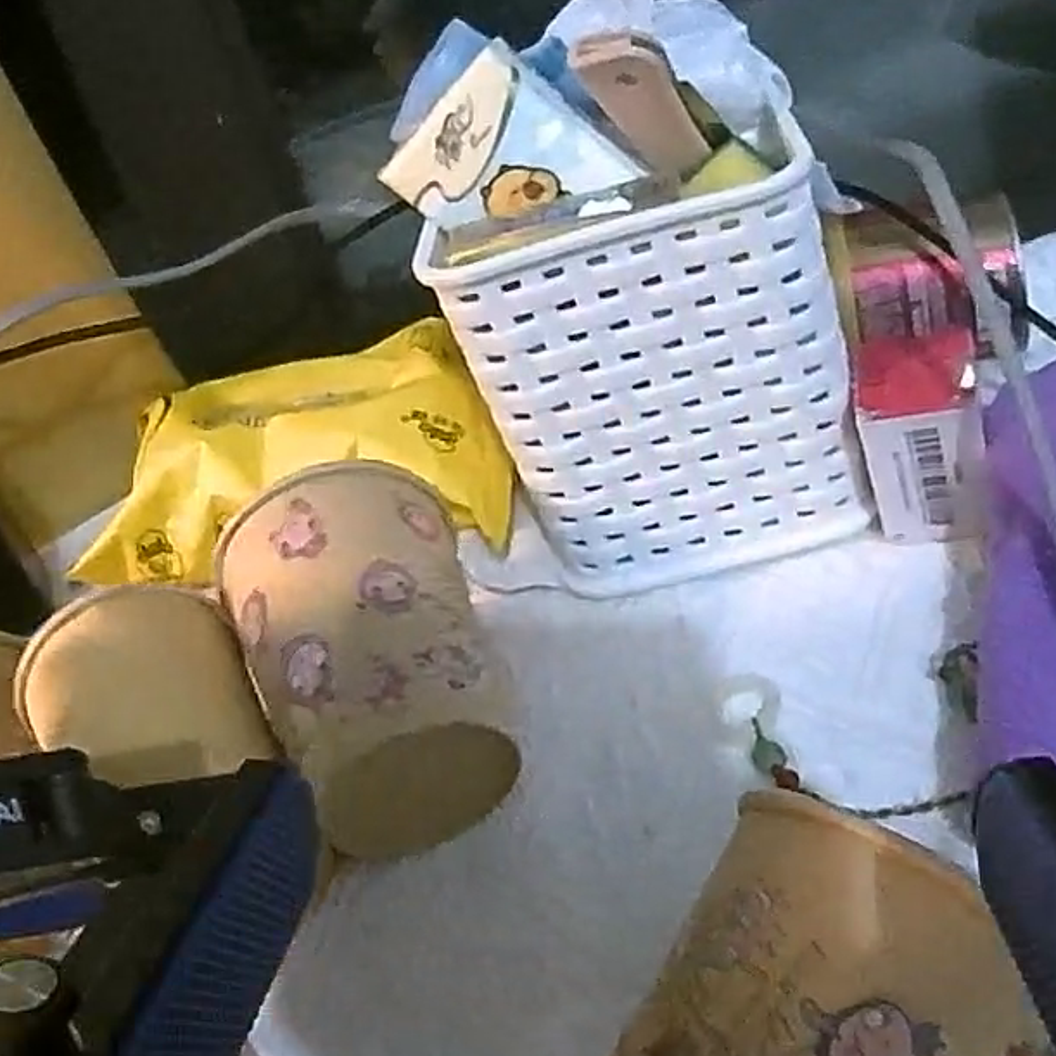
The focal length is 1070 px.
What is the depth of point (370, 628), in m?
0.247
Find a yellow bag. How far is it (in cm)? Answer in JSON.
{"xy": [396, 403], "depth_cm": 31.5}
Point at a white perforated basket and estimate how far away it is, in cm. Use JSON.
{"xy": [664, 379], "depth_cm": 27.2}
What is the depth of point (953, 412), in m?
0.265
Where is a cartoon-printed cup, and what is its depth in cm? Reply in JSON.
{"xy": [837, 1027], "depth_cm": 13.9}
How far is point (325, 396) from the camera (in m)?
0.319
